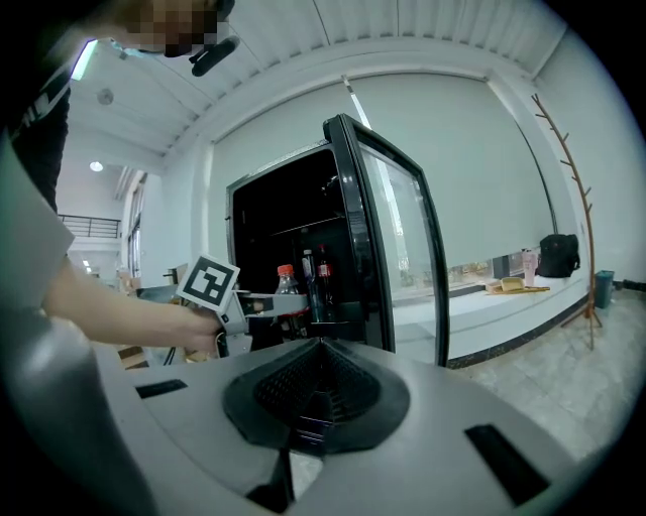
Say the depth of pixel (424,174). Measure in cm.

43.5 cm.

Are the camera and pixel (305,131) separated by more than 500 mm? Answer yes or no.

Yes.

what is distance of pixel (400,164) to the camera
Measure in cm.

37.2 cm.

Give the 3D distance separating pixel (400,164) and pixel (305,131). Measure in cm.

119.7 cm.

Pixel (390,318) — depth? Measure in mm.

217 mm.

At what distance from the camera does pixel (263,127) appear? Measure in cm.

124.2 cm.

